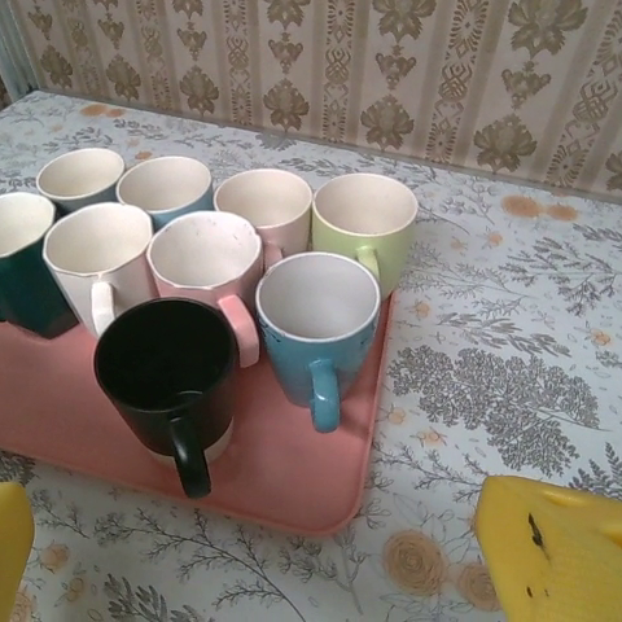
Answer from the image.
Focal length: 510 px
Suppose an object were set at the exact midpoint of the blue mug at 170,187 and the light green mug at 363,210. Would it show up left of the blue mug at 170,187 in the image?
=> No.
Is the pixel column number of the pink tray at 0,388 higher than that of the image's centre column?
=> No.
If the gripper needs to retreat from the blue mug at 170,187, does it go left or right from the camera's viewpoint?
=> Right.
